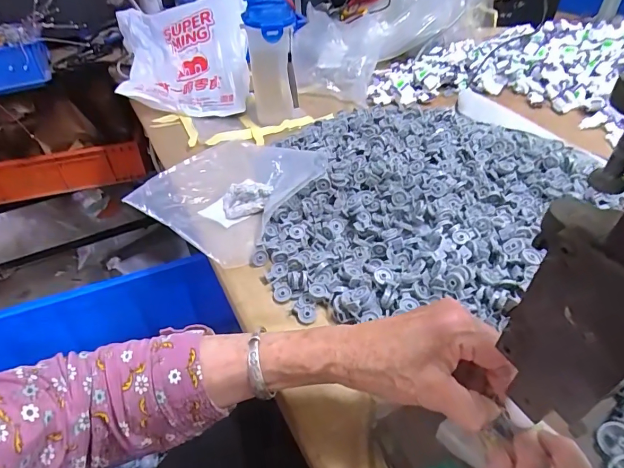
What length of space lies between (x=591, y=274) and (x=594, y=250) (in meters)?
0.011

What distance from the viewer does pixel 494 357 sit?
27.2 centimetres

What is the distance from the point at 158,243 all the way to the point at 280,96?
95.5 centimetres

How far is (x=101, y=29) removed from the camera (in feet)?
3.418

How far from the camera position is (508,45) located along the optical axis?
2.628ft

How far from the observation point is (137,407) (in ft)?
1.003

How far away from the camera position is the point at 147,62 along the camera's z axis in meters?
0.825

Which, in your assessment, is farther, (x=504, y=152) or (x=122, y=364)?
(x=504, y=152)

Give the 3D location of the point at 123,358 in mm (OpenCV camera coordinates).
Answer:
(-146, 97, 317)

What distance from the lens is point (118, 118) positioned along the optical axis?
1111 millimetres

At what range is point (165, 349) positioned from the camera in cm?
31.5

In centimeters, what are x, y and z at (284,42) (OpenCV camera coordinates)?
(-4.2, -28.9, 61.7)

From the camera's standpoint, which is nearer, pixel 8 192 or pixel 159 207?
pixel 159 207

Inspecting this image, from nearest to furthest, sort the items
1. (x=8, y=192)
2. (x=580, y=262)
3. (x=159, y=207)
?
(x=580, y=262)
(x=159, y=207)
(x=8, y=192)

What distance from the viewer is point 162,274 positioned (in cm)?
77.2

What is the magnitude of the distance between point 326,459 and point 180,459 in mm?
239

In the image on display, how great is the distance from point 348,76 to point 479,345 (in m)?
0.636

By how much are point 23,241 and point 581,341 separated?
1.634 meters

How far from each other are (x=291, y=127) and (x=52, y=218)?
43.81 inches

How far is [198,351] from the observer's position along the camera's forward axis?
31.0 cm

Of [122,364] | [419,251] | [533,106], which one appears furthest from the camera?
[533,106]

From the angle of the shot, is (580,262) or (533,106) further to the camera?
(533,106)

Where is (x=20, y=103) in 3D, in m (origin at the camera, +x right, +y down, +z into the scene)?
(-0.957, -0.429, 1.341)
